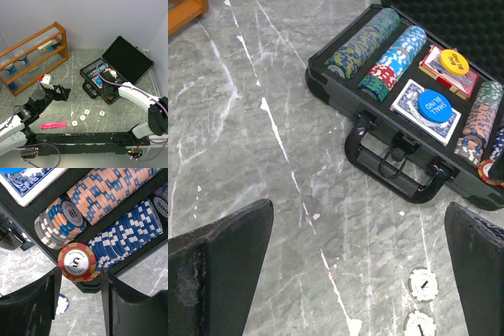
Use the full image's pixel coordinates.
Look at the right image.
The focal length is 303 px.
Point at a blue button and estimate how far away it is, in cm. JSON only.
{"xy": [433, 106], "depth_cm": 39.8}
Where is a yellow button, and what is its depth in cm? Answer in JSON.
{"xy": [455, 62], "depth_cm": 45.9}
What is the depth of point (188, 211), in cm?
30.7
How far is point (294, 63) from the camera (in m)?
0.445
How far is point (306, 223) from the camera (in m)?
0.345
